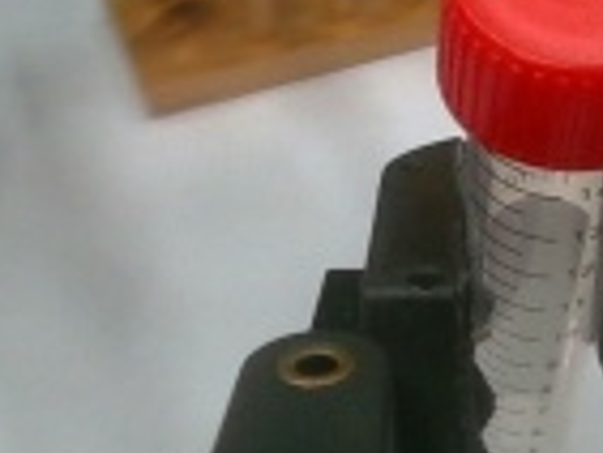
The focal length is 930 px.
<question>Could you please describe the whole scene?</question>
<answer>A translucent tube with printed graduation marks and a ridged red cap stands at the right, next to the dark jaw of a gripper. Behind them is a pale, blurry surface, and part of a brown wooden object is visible at the top.</answer>
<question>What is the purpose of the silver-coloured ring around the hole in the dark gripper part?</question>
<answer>The ring is brass-coloured, not silver; its purpose is unclear.</answer>
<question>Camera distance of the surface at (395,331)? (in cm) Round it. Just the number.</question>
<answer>8</answer>
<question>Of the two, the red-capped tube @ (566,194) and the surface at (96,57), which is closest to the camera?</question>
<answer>red-capped tube @ (566,194)</answer>
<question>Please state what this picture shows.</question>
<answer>The picture shows a close view of a dark gripper beside a capped, graduated plastic tube, with a wooden object on a pale surface in the background.</answer>
